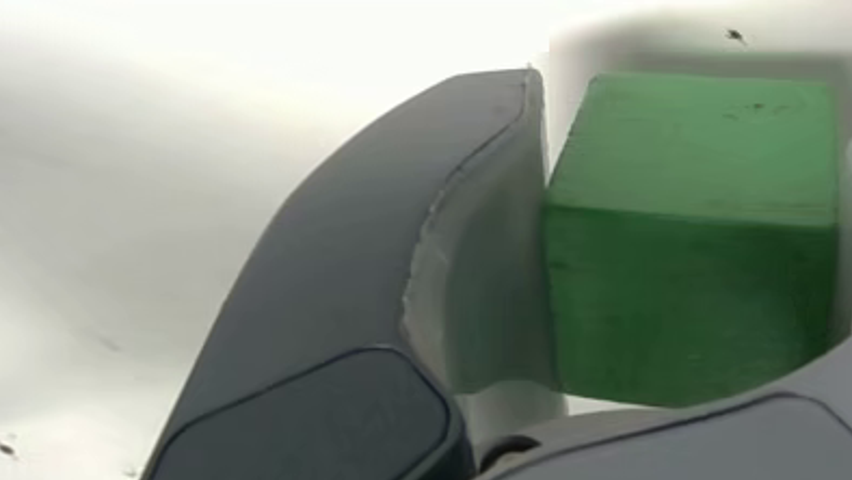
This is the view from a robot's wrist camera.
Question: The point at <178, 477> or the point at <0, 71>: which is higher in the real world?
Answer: The point at <178, 477>

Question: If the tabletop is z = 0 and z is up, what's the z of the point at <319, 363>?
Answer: 10.8 cm

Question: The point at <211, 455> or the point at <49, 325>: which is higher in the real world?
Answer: The point at <211, 455>

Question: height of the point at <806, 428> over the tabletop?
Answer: 11.1 cm

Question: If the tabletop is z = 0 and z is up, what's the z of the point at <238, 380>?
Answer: 11.1 cm

